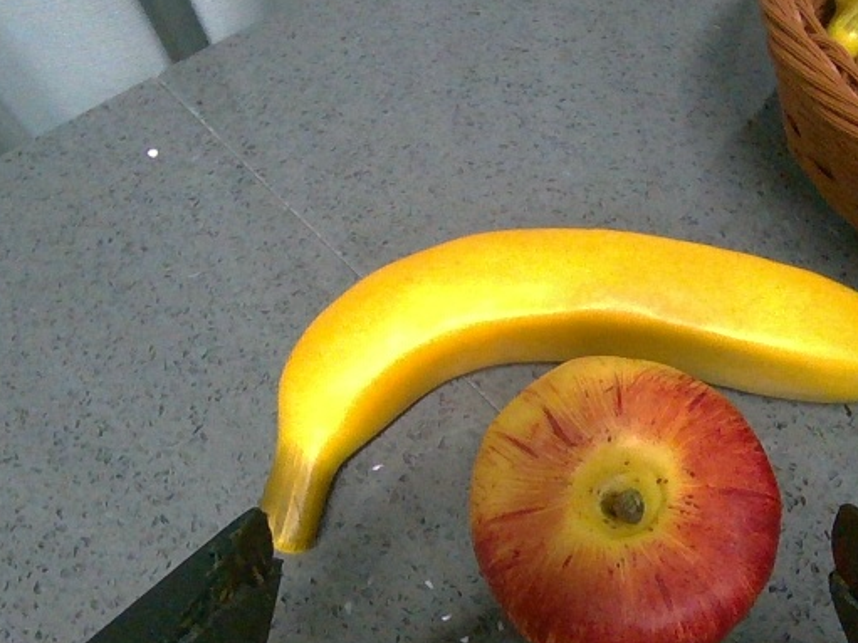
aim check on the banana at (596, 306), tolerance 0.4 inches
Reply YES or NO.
NO
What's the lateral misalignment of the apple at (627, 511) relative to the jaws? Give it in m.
right 0.020 meters
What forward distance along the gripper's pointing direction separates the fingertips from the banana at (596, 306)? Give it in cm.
~9.2 centimeters
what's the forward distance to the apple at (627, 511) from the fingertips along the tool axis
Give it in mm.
~22 millimeters
